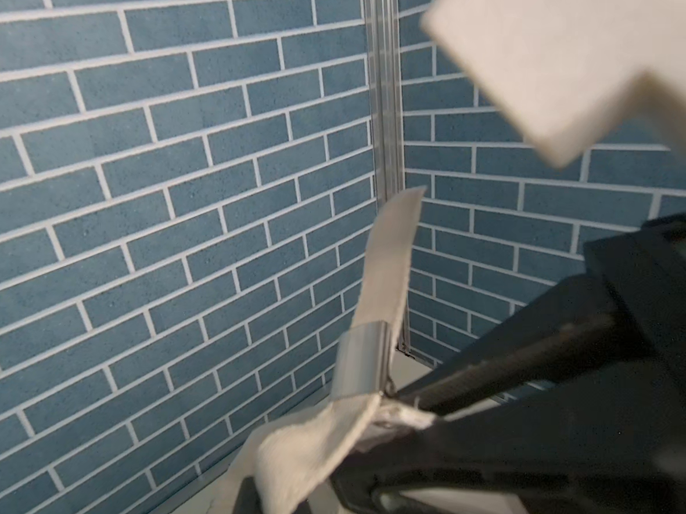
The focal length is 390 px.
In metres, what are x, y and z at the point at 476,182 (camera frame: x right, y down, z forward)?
(0.178, -0.097, 0.594)

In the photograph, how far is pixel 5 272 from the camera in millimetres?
317

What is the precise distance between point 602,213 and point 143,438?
23.84 inches

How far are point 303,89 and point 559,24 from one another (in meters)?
0.524

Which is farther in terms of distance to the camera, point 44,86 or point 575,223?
point 575,223

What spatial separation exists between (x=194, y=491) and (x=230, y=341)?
205 mm

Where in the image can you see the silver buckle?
(360, 364)

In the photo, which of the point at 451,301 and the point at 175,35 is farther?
the point at 451,301

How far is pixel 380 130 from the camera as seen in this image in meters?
0.641

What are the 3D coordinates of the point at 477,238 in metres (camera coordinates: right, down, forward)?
(0.188, -0.024, 0.622)

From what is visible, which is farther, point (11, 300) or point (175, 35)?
point (175, 35)

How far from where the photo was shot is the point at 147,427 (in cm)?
46.7

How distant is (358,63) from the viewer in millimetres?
597

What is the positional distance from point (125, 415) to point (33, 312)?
0.557 ft

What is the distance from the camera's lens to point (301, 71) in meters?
0.526

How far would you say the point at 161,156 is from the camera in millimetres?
410

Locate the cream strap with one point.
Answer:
[302,453]

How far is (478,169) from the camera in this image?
1.915 ft

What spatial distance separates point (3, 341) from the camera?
0.326 meters
